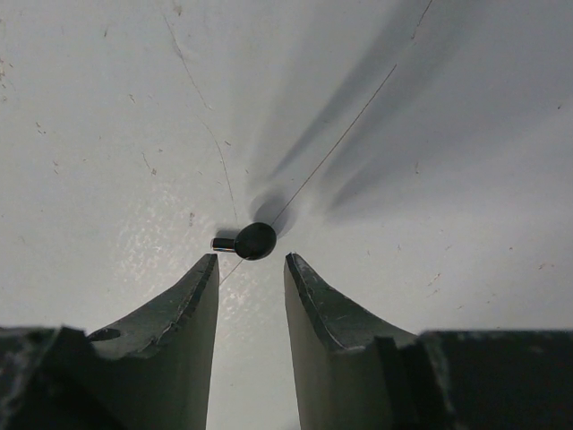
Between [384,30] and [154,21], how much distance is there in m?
0.077

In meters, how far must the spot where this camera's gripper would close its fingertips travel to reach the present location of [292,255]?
0.016

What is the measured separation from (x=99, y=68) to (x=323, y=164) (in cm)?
9.3

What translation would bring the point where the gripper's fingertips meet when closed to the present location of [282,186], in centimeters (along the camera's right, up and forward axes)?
(1.2, 2.9, 0.5)

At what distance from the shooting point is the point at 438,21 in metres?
0.116

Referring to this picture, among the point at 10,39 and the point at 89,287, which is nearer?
the point at 10,39

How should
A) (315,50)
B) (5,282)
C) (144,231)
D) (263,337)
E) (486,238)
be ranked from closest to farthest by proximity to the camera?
(315,50) → (486,238) → (144,231) → (263,337) → (5,282)

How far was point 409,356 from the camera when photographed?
0.040 m

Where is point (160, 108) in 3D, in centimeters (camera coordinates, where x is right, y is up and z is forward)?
(-4.9, 4.1, 14.6)

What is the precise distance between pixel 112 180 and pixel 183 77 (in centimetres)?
6.1

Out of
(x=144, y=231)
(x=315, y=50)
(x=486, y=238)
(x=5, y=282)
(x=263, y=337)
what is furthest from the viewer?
(x=5, y=282)

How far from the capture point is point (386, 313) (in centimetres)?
17.8

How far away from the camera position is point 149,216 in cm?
17.4

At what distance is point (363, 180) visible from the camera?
5.77 inches

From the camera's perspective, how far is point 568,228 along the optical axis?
0.142 meters

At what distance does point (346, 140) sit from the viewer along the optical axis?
140 mm

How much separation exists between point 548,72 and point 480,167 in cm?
3.3

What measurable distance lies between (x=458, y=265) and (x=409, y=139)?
57mm

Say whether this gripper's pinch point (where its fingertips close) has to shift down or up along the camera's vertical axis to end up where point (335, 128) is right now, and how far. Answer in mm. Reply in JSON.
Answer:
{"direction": "up", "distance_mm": 48}

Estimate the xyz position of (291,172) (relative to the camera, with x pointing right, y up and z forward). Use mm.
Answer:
(1, 16, 150)

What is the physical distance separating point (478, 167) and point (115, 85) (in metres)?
0.136

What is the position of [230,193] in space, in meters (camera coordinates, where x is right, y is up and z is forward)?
(-0.024, 0.009, 0.160)

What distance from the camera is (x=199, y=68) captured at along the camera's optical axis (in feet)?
0.444

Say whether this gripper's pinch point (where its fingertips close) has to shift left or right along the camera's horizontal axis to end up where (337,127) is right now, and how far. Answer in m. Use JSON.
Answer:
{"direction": "right", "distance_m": 0.031}

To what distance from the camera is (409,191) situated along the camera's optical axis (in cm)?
14.6

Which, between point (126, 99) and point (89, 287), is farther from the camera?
point (89, 287)

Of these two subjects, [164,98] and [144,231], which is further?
[144,231]
